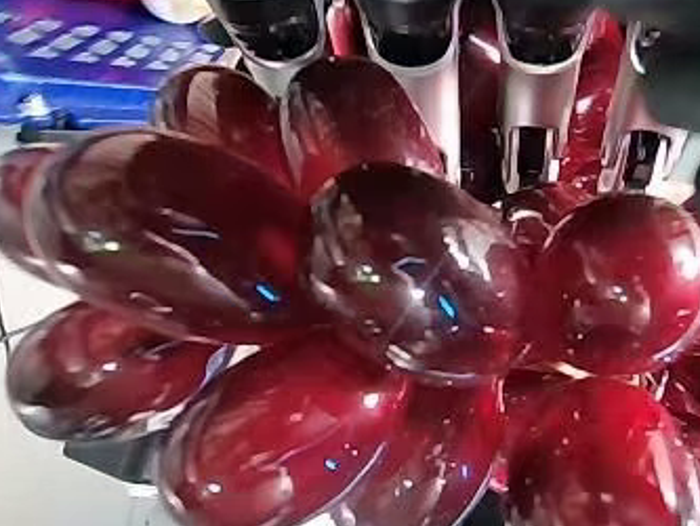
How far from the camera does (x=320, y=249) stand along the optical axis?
0.084 metres

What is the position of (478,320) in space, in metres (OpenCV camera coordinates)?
(0.015, 0.007, 0.078)

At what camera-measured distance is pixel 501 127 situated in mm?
132

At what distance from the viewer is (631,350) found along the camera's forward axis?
0.262 feet

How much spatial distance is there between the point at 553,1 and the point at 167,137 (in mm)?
53

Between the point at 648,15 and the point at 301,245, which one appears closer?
the point at 648,15

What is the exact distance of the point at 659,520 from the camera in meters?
0.075

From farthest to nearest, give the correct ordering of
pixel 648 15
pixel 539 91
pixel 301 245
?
1. pixel 539 91
2. pixel 301 245
3. pixel 648 15

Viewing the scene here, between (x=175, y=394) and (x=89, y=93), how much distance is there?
446 millimetres

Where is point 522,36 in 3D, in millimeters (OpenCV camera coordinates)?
(28, -36, 106)

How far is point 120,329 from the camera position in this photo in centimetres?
9.8

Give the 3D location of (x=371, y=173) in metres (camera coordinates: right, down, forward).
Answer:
(0.003, -0.011, 0.083)

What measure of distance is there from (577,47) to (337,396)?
0.069 metres

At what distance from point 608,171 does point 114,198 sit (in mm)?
87

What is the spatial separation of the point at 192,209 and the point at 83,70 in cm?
46.3

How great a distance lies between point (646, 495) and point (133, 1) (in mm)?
645

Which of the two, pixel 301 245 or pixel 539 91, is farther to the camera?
pixel 539 91

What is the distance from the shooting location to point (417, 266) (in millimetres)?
76

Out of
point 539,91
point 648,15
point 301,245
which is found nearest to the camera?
point 648,15

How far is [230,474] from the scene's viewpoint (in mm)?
83

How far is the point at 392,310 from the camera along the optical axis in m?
0.078

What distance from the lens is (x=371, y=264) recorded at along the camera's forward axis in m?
0.078
